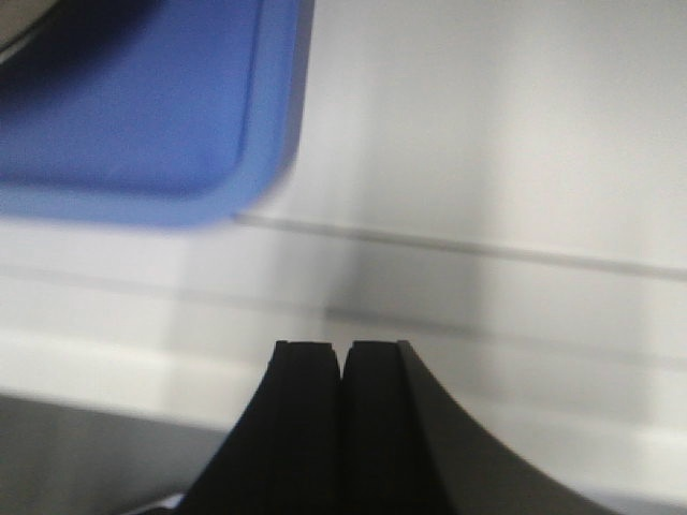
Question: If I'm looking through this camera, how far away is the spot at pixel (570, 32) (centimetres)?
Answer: ~23.0 cm

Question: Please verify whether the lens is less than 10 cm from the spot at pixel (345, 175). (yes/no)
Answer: no

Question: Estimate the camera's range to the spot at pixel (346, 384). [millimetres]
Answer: ~100 mm

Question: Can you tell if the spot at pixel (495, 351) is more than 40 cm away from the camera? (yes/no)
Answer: no

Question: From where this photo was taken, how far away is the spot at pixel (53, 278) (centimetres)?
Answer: ~21.9 cm

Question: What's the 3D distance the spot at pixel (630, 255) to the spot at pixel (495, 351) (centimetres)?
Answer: ~6.4 cm

